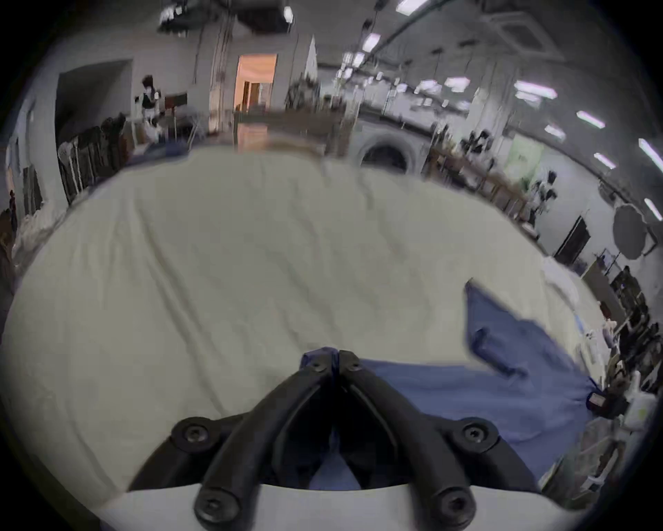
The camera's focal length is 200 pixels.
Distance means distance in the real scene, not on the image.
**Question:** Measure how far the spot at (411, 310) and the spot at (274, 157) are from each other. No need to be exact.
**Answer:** About 71 centimeters, straight-line.

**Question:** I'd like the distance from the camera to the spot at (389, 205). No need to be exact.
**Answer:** Estimated at 50 centimeters.

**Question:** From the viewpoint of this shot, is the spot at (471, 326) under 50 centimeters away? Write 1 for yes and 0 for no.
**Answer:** 1

